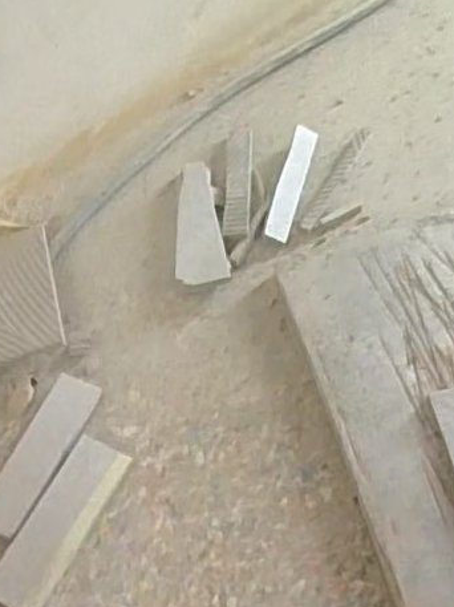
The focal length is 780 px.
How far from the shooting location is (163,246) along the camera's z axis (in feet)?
2.611

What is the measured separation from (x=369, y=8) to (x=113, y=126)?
0.361 m

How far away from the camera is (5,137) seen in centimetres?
77.4

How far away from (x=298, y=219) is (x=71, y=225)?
23.4 centimetres

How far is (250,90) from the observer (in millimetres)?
912

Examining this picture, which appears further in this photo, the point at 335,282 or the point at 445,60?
the point at 445,60

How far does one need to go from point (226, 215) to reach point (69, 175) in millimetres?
186

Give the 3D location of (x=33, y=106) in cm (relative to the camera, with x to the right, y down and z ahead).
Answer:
(-18.8, -19.1, 77.6)

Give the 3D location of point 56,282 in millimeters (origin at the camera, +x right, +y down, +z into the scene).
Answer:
(-167, -20, 776)

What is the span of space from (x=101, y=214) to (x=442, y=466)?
0.428 meters

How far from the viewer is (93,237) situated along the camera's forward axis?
81.0cm

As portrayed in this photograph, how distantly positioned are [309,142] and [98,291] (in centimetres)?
27.7

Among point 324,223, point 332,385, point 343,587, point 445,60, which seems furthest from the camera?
point 445,60

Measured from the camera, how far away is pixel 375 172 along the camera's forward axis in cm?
83.3

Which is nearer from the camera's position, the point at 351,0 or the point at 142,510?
the point at 142,510

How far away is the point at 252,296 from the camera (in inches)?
29.77

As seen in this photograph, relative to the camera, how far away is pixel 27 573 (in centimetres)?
62.8

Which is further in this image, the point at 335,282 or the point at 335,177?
the point at 335,177

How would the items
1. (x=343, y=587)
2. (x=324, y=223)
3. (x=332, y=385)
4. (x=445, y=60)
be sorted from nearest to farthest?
(x=343, y=587) < (x=332, y=385) < (x=324, y=223) < (x=445, y=60)

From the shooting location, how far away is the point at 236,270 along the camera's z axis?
2.524 feet

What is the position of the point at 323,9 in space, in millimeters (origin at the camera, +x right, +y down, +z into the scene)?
(119, -360, 979)

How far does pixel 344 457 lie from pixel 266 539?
0.095m

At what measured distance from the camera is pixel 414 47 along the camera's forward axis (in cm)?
93.2
